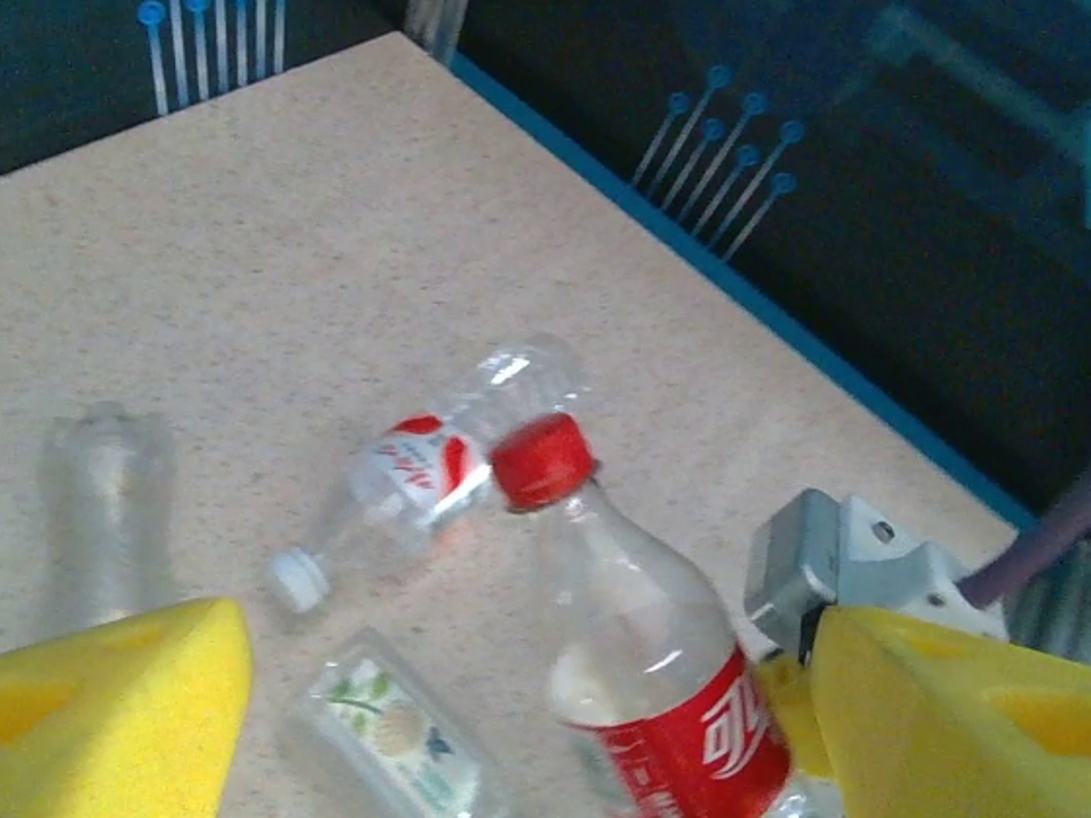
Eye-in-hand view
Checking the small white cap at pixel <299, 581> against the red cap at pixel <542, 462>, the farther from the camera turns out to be the small white cap.
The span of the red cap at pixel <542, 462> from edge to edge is 2.9 centimetres.
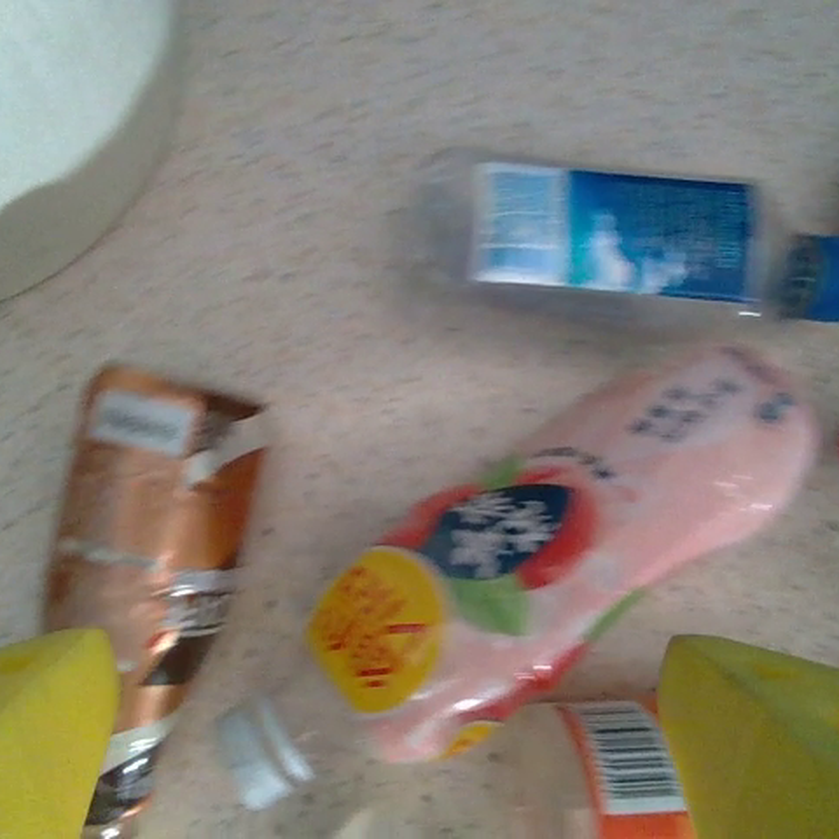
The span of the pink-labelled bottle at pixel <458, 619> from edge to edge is 6.3 centimetres.
